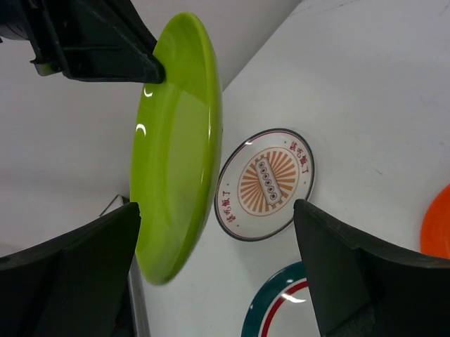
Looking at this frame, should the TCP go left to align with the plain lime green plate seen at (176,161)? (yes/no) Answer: yes
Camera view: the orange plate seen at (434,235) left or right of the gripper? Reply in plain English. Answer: The orange plate seen at (434,235) is positioned to the gripper's right.
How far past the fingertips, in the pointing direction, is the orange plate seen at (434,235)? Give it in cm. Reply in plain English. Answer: Ignoring sideways offset, the orange plate seen at (434,235) is ahead of the fingertips along the tool axis by 3.1 centimetres.
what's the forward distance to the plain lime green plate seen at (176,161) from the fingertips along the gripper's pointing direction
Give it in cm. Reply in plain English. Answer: Along the gripper's pointing direction, the plain lime green plate seen at (176,161) lies ahead of the fingertips by 4.2 centimetres.
